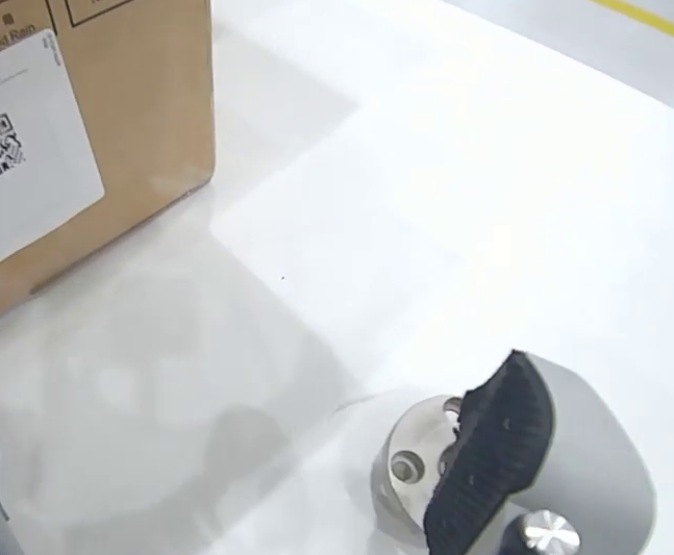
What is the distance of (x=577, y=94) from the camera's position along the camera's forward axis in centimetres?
35.9

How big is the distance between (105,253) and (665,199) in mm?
308

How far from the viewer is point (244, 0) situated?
38.3cm

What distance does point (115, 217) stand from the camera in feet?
0.763

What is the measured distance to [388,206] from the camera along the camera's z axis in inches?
11.21

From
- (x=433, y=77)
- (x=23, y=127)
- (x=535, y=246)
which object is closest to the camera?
(x=23, y=127)

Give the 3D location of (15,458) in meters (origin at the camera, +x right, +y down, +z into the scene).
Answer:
(-0.134, 0.075, 0.177)

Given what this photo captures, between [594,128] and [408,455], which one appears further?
[594,128]

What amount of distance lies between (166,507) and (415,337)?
5.27 inches

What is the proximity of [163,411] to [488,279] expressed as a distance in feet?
0.558

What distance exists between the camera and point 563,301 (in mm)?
265

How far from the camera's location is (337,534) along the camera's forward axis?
0.604ft

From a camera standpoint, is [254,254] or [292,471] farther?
[254,254]

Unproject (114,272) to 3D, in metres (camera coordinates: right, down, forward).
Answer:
(-0.113, -0.003, 0.237)

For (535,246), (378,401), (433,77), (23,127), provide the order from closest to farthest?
(23,127), (378,401), (535,246), (433,77)

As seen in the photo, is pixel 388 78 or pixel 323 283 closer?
pixel 323 283

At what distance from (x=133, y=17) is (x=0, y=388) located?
0.163m

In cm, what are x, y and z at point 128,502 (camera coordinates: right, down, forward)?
(-8.3, 9.0, 17.6)

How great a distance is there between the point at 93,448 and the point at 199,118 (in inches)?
6.33

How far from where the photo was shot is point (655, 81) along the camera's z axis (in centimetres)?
163.0

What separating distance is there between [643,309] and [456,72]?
0.612ft

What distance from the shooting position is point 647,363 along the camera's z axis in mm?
251

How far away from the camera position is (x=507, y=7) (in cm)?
177.3
